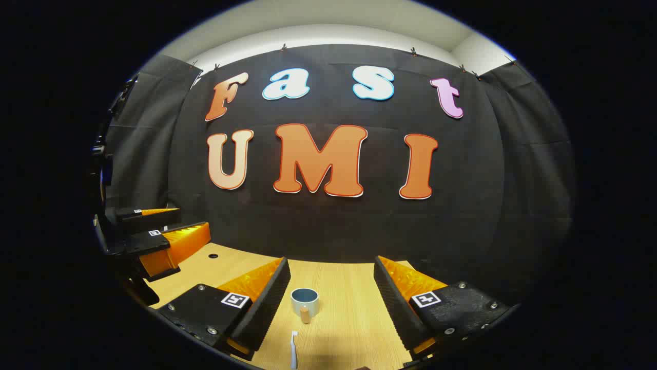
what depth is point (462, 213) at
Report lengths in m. 0.690m.
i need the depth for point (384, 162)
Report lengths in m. 0.688m.
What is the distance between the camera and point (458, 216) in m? 0.693m.
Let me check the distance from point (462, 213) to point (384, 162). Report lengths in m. 0.575m.
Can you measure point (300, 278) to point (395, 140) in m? 0.834m.
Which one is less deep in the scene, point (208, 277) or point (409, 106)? Point (208, 277).
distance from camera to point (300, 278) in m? 0.638m.
